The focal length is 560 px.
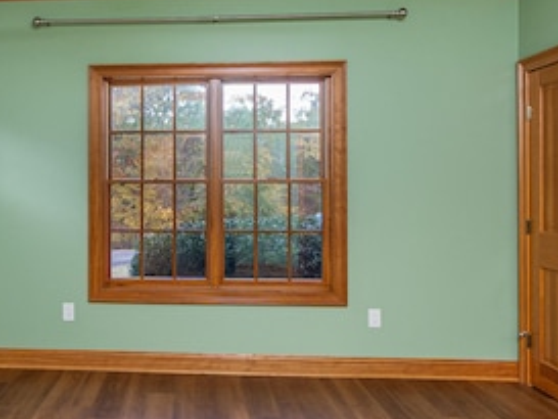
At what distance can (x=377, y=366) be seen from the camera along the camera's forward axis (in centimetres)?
397

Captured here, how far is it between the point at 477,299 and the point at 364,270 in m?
0.73

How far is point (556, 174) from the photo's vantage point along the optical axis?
373 centimetres

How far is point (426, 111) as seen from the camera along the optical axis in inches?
157

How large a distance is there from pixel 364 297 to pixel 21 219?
2.37 metres

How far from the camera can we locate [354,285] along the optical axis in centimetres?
395

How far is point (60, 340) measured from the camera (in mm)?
3633

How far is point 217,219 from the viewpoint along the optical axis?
3.84m

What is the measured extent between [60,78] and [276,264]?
77.3 inches

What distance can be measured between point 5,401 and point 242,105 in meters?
2.41

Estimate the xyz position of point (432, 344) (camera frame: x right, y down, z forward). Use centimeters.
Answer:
(93, 87, 404)

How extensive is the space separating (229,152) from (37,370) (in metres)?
1.99

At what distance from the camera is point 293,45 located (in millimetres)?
3828

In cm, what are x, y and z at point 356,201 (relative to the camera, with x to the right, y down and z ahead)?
(46, -6, 393)

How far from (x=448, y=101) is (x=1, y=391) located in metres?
3.39

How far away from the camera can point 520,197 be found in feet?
13.2

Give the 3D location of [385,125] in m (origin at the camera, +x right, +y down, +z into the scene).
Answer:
(0.65, -0.56, 3.95)

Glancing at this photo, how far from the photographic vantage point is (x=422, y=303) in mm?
4028
